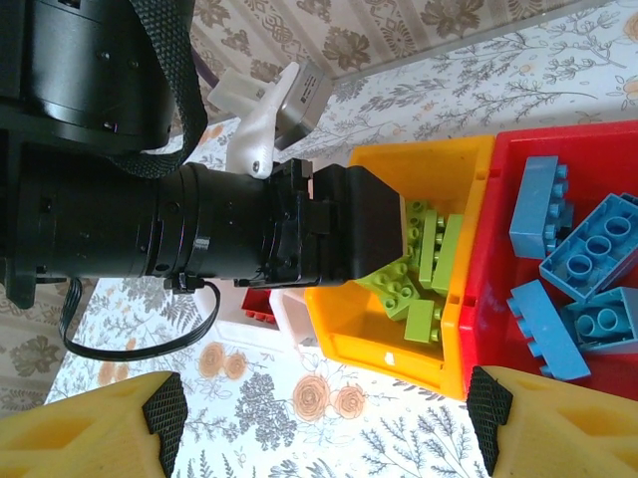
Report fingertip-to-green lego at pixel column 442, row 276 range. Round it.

22 cm

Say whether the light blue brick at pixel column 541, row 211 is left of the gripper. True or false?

false

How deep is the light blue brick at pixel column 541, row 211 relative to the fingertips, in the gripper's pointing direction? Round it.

16 cm

